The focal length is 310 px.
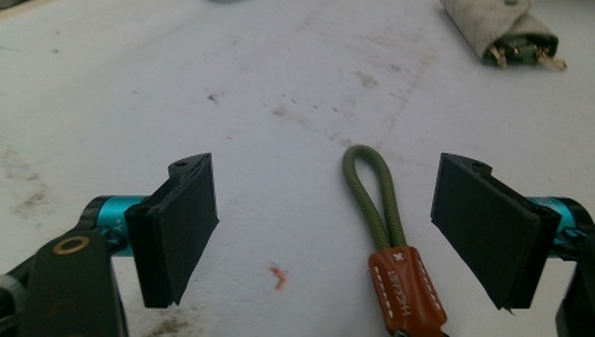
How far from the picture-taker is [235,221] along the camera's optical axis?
0.156 metres

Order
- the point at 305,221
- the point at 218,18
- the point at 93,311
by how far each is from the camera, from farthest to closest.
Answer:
1. the point at 218,18
2. the point at 305,221
3. the point at 93,311

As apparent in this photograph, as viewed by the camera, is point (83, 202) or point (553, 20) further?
point (553, 20)

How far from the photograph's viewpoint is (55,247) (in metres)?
0.063

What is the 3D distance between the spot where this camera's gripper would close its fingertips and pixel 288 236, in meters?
0.048

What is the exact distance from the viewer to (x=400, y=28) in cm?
28.4

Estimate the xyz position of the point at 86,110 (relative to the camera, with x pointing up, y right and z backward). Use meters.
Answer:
(0.040, -0.145, -0.207)

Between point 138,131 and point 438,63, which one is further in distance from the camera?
point 438,63

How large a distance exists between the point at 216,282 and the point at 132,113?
5.35 inches

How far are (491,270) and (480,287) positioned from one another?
7.3cm

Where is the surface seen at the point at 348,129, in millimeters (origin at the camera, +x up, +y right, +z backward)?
(25, 33, -199)

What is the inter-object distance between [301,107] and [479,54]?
0.512ft

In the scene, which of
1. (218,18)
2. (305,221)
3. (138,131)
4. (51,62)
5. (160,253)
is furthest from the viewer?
(218,18)

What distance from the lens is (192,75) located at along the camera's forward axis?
0.233 meters

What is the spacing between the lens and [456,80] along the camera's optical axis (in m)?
0.234

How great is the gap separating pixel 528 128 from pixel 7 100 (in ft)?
1.179

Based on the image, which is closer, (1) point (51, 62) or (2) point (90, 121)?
(2) point (90, 121)

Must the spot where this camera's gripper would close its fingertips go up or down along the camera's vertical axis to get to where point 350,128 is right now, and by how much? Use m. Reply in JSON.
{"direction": "up", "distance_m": 0.034}

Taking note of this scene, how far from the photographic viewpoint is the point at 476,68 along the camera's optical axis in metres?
0.246

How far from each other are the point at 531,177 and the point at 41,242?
26.5cm

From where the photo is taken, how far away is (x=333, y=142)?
19.2cm

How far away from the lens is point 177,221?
7.7 cm

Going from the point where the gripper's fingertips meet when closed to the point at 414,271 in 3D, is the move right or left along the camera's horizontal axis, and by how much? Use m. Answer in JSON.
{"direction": "right", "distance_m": 0.040}

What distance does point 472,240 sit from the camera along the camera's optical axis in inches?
3.38

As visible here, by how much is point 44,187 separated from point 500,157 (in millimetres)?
266

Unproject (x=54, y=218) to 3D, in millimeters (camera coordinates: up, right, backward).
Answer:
(-26, -125, -155)

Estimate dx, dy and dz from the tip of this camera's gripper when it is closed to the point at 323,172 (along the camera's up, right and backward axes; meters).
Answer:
(0.005, 0.005, -0.063)
